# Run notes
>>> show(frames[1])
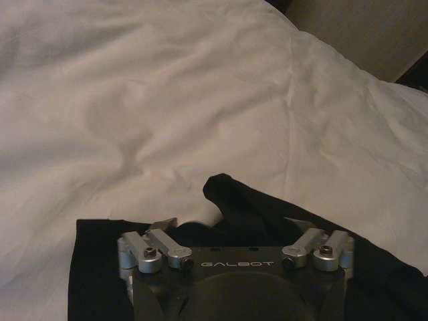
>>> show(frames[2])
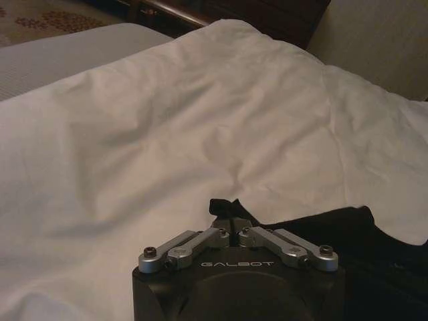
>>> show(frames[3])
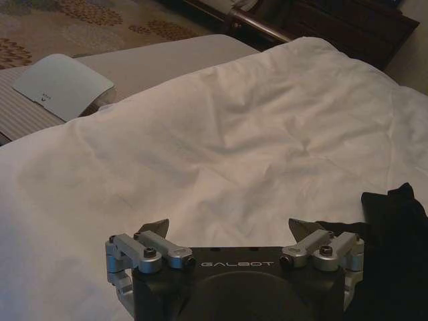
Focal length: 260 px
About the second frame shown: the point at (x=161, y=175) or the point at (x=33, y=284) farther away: the point at (x=161, y=175)
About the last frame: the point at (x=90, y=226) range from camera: 0.25 m
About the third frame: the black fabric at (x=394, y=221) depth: 0.37 m
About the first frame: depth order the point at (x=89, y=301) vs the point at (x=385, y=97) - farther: the point at (x=385, y=97)
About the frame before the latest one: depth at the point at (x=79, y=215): 0.24 m
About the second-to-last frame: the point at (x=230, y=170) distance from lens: 0.37 m
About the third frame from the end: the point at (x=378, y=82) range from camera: 1.13 m
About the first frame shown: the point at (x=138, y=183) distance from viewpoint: 0.24 m
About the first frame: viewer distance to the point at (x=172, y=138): 0.30 m
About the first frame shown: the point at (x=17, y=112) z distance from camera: 0.23 m
